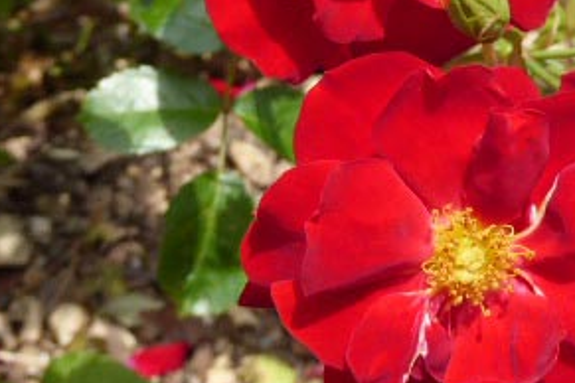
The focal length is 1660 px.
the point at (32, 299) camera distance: 46.3 cm
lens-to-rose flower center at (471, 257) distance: 26.8 cm
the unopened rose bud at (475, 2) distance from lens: 25.4 cm
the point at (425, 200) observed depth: 27.1 cm
